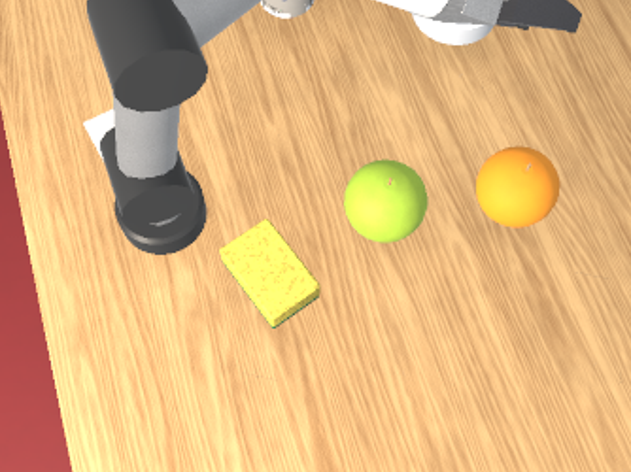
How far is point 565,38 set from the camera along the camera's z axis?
2.968 feet

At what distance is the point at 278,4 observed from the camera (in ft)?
2.898

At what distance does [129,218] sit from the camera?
70.7 cm

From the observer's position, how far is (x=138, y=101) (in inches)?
21.98

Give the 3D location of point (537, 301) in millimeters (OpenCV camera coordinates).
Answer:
(219, 65, 781)

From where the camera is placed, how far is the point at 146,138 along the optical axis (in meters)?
0.627

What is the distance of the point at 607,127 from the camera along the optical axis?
2.821ft

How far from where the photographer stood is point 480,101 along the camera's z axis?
0.870 m

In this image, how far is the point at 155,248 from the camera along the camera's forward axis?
77.4 cm

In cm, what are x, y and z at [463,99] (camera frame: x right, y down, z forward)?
(16.2, -15.0, 87.1)

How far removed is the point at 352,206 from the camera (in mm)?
758

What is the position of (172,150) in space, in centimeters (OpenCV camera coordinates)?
(-12.1, -7.3, 66.6)
